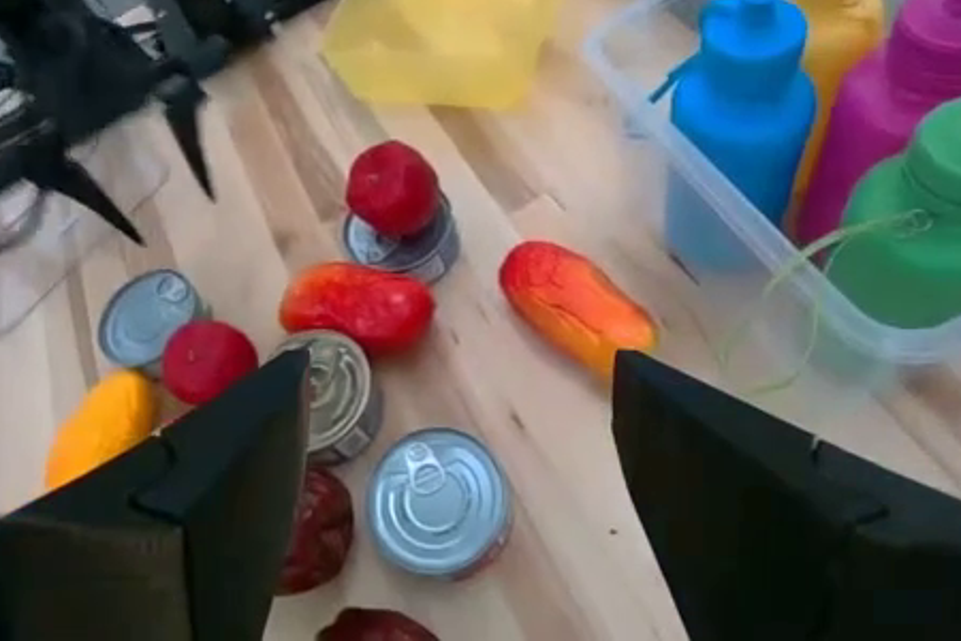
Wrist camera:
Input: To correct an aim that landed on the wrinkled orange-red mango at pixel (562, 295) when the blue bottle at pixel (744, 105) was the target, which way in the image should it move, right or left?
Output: right
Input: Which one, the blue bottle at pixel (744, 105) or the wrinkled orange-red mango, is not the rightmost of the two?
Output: the wrinkled orange-red mango
